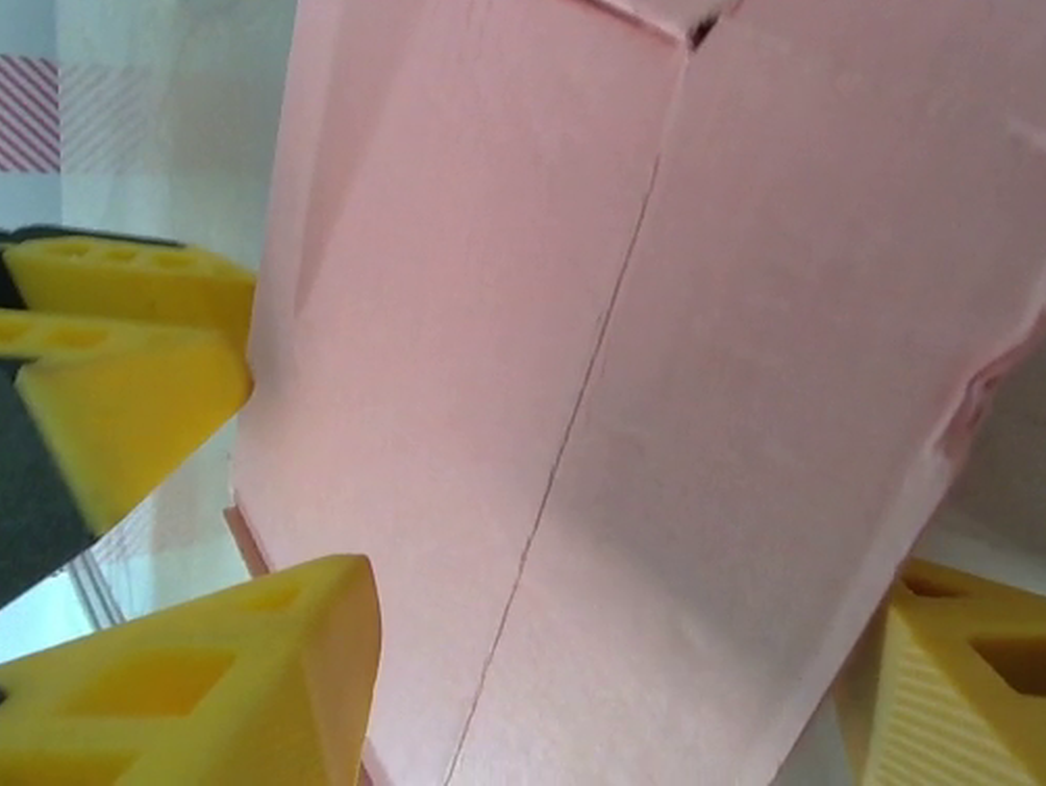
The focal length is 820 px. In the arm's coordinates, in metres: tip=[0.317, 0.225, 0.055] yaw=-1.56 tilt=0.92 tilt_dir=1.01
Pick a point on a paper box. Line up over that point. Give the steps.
Paper box: at (661, 269)
Where the gripper would land: (632, 584)
Gap right in the image: about 0.006 m
Gap up in the image: about 0.037 m
Image right, in the arm's axes = (cos(yaw), sin(yaw)) = (cos(-1.56), sin(-1.56)) = (0.011, -1.000)
Image up, in the arm's axes = (-sin(yaw), cos(yaw)) = (1.000, 0.011)
Move = gap right * image right + gap up * image up = 0.006 * (0.011, -1.000) + 0.037 * (1.000, 0.011) = (0.037, -0.006) m
Target = tip + move = (0.317, 0.225) + (0.037, -0.006) = (0.354, 0.219) m
Length of the move = sqrt(0.037^2 + (-0.006)^2) = 0.037 m
Lined up before moving (within 0.02 m)? 0.037 >= 0.02, so no
